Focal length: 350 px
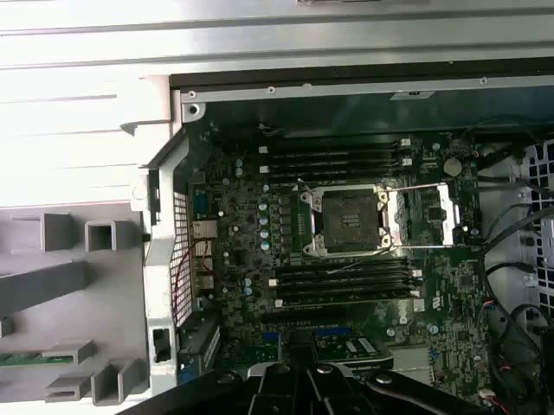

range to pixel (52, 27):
38.5 centimeters
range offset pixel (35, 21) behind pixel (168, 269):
17.4 centimeters
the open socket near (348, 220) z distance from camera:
36.2 centimeters
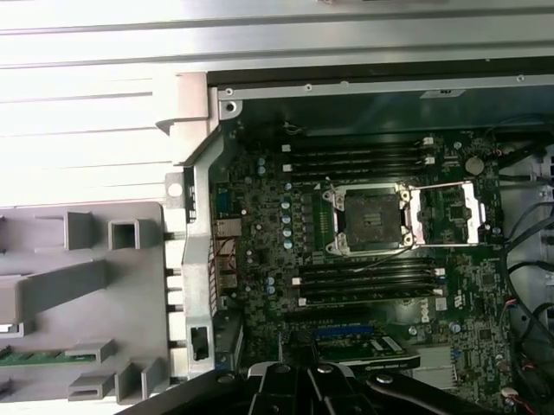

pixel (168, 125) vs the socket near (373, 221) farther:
The socket near (373, 221)
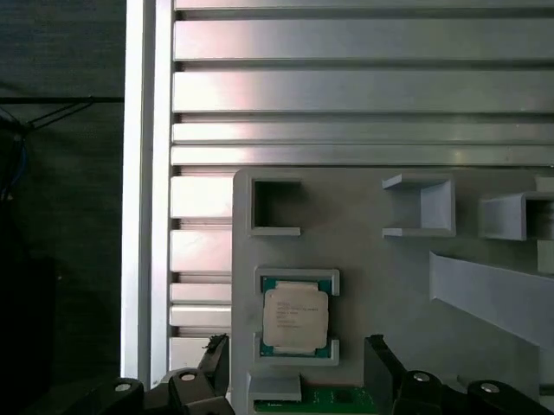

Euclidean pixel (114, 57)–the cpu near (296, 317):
121.4 centimeters
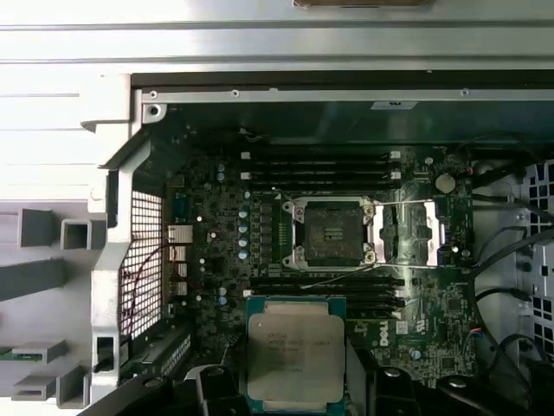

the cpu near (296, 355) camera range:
15.1 centimeters
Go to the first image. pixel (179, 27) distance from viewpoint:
38.8 centimeters
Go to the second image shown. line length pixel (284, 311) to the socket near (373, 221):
13.3 centimeters
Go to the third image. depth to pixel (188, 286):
25.5 centimeters
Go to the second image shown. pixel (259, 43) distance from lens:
38.8 centimeters
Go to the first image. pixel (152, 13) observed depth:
38.7 centimeters
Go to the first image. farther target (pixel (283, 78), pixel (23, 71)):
Pixel (23, 71)
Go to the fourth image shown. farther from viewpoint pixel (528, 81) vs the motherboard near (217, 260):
The motherboard near (217, 260)
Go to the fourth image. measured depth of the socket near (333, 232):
34.8 centimeters
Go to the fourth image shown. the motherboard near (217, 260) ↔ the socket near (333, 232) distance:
12.1 centimeters
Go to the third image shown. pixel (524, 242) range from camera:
24.4 centimeters
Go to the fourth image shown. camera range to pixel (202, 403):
9.3 centimeters
